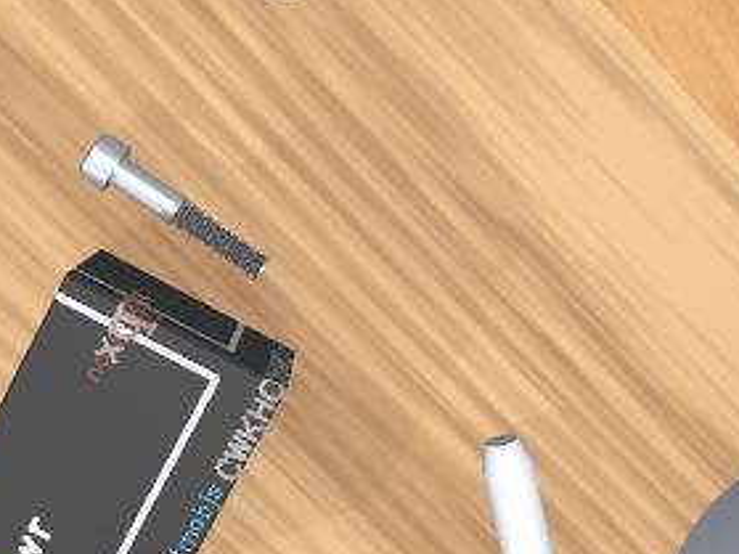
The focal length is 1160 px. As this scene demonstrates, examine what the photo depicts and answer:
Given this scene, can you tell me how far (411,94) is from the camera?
0.28 m

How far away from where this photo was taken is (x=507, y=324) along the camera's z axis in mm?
296

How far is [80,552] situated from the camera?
0.867 ft

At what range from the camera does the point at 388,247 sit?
0.29 metres

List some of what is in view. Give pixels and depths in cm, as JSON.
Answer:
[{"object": "box", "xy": [115, 446], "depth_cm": 26.0}, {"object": "plug", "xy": [525, 542], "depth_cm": 29.2}, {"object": "bolt", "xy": [165, 202], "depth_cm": 27.9}]

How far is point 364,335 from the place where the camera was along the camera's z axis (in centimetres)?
29.5

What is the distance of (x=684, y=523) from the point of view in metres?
0.30
